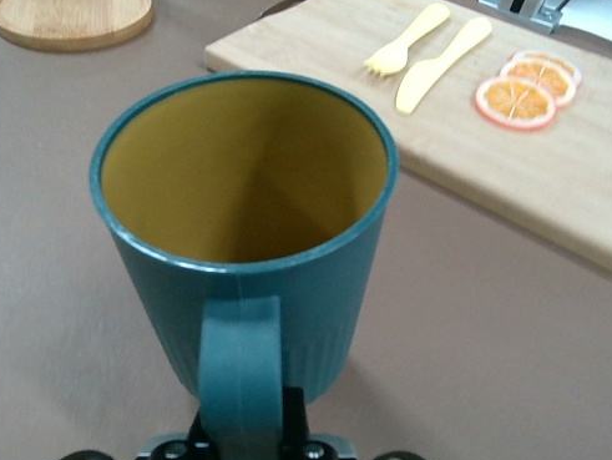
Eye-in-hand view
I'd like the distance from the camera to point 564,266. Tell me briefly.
Point 564,266 sits about 28.7 cm away.
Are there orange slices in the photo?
Yes, on the board.
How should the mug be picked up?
Grip it firmly by its handle and keep it upright.
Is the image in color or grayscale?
Color
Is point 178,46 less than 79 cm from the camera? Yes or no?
yes
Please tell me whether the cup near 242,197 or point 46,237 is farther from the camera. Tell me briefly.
That would be point 46,237.
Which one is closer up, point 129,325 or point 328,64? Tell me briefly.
It's point 129,325.
